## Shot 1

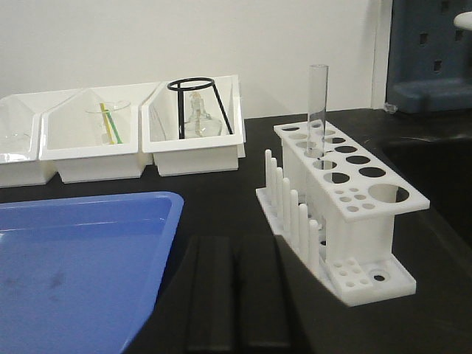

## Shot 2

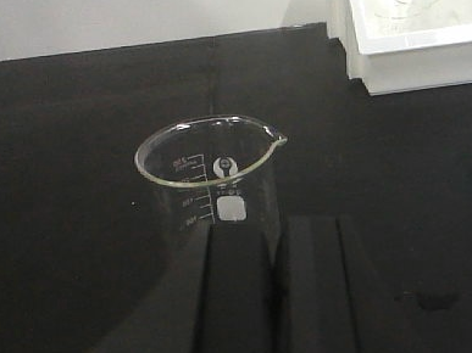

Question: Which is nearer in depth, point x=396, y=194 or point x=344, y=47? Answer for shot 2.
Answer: Point x=396, y=194

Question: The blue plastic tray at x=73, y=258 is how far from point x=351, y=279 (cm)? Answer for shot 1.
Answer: 30.1 centimetres

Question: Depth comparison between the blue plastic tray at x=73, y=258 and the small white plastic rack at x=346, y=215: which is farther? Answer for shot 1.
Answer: The blue plastic tray

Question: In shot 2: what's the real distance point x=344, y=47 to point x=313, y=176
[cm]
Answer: 28.6 centimetres

